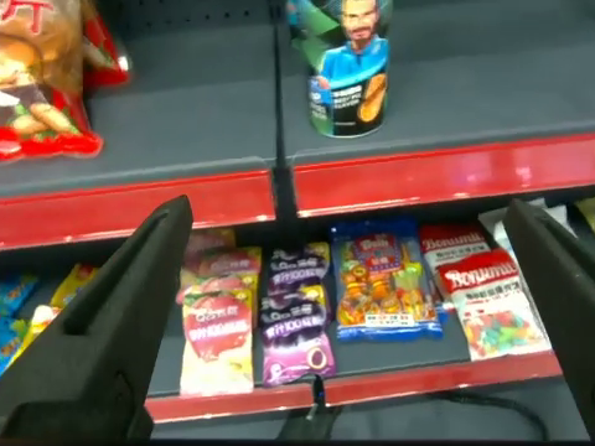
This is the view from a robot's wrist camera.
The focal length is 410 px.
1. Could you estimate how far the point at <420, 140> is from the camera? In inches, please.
12.0 in
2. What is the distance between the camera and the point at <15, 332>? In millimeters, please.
721 mm
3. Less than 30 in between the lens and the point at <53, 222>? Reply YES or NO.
YES
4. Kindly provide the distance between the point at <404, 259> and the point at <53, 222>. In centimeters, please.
52.9 cm
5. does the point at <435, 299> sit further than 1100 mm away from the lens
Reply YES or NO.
NO
